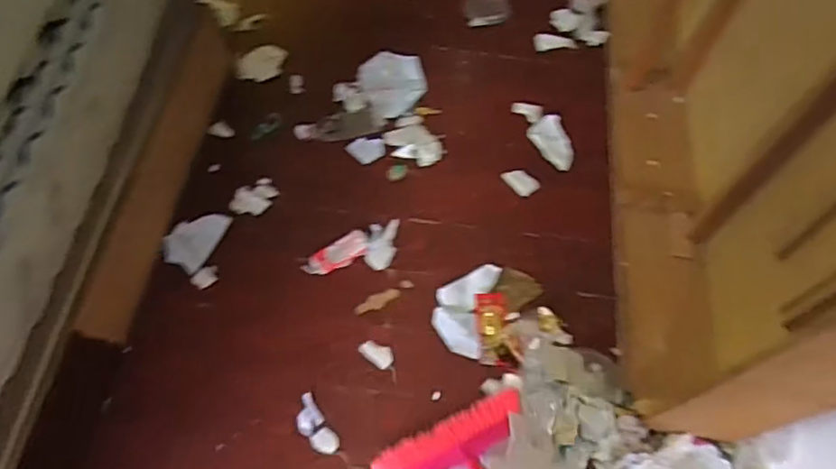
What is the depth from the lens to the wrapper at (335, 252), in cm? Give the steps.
Edges: (306, 272), (367, 235)
True size parallel to the image plane ≈ 17.8 cm
Apparent size = √((367 - 306)² + (272 - 235)²) = 71 px
Focal length ≈ 610 px
Depth = focal length · true size / apparent size = 610 · 17.8 / 71 = 152.9 cm
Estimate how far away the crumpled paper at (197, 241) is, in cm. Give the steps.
Edges: (227, 215), (186, 273)
True size parallel to the image plane ≈ 17.7 cm
Apparent size = √((227 - 186)² + (273 - 215)²) = 71 px
Depth = focal length · true size / apparent size = 610 · 17.7 / 71 = 152.1 cm
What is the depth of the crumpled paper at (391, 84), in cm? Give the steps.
Edges: (356, 82), (427, 83)
True size parallel to the image plane ≈ 20.7 cm
Apparent size = √((427 - 356)² + (83 - 82)²) = 71 px
Depth = focal length · true size / apparent size = 610 · 20.7 / 71 = 177.8 cm
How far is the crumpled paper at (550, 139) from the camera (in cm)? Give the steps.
Edges: (534, 122), (570, 169)
True size parallel to the image plane ≈ 16.6 cm
Apparent size = √((570 - 534)² + (169 - 122)²) = 59 px
Depth = focal length · true size / apparent size = 610 · 16.6 / 59 = 171.6 cm
